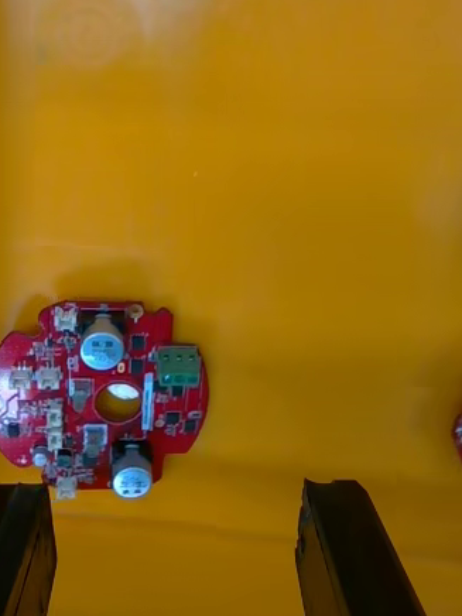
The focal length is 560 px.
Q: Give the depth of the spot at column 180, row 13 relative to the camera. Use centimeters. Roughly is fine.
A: Approx. 17 centimeters
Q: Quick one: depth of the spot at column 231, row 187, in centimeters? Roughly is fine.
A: Approx. 20 centimeters
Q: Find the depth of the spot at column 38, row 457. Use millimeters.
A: Approx. 231 millimeters
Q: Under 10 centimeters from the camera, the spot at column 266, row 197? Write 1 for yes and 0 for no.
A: 0
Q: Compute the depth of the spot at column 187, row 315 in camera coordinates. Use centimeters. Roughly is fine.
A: Approx. 22 centimeters
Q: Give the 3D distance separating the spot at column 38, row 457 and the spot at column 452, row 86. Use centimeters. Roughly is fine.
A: Approx. 21 centimeters
